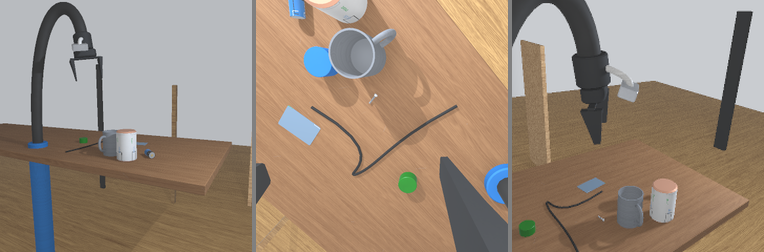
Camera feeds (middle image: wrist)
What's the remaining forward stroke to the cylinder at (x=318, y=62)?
The approach-axis offset between the TCP and the cylinder at (x=318, y=62) is 0.277 m.
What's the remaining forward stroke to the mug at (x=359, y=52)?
The approach-axis offset between the TCP and the mug at (x=359, y=52) is 0.313 m.
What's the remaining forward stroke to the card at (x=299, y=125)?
The approach-axis offset between the TCP and the card at (x=299, y=125) is 0.314 m.
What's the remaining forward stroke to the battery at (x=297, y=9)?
The approach-axis offset between the TCP and the battery at (x=297, y=9) is 0.313 m.
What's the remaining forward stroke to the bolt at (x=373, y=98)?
The approach-axis offset between the TCP and the bolt at (x=373, y=98) is 0.299 m.
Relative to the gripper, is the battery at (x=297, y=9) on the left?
yes
